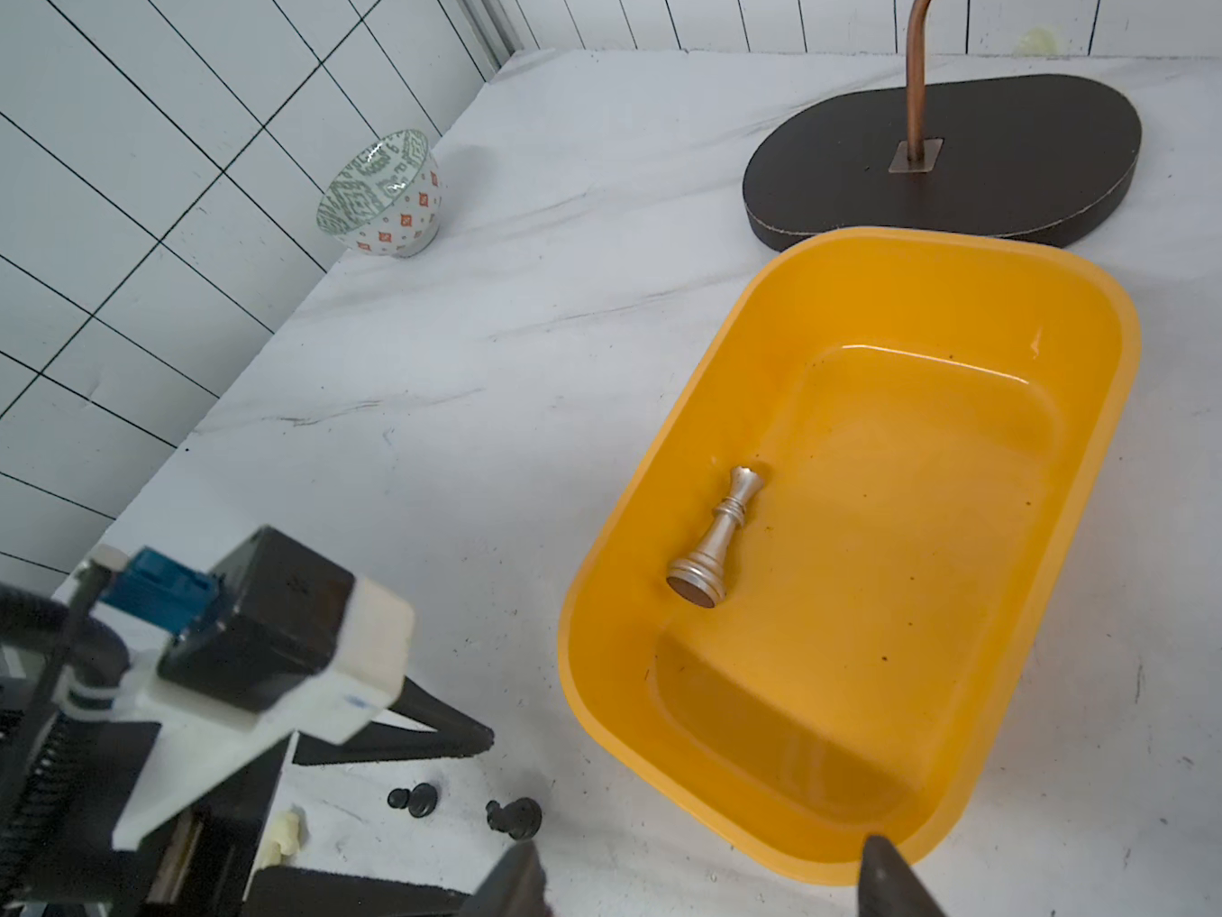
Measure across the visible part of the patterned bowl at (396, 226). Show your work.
Physical size ≈ 12.0 cm
Opposite edges: (358, 250), (425, 136)
Apparent size = sqrt((425 - 358)^2 + (250 - 136)^2) = 132 px
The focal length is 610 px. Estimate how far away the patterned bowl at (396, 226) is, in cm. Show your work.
Depth = focal length * physical size / apparent size = 610 * 12.0 / 132 = 55.5 cm
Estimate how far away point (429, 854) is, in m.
0.300
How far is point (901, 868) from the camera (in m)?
0.085
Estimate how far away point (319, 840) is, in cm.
32.7
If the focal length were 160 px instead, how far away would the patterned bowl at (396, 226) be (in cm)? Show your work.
Depth = focal length * physical size / apparent size = 160 * 12.0 / 132 = 14.5 cm
